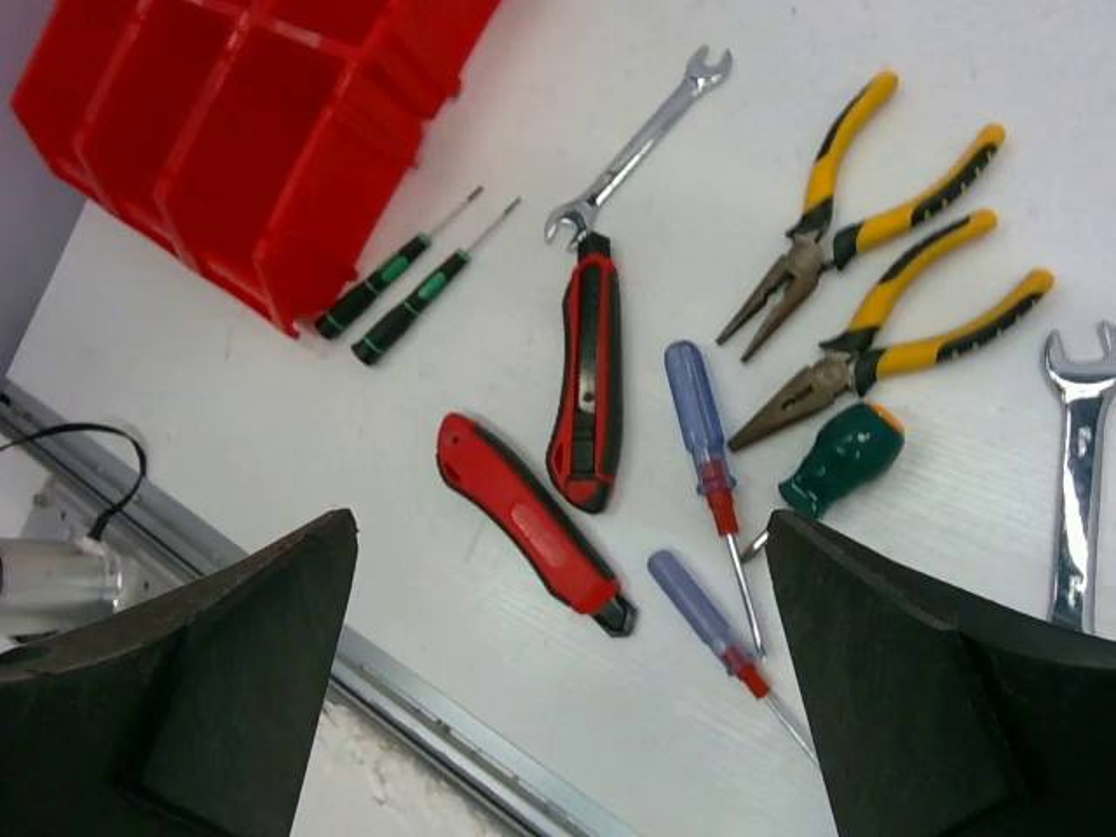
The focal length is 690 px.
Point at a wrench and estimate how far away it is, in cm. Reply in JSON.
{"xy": [637, 147], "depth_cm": 40.9}
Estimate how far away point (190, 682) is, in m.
0.084
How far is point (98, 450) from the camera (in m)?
0.552
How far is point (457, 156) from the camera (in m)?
0.465
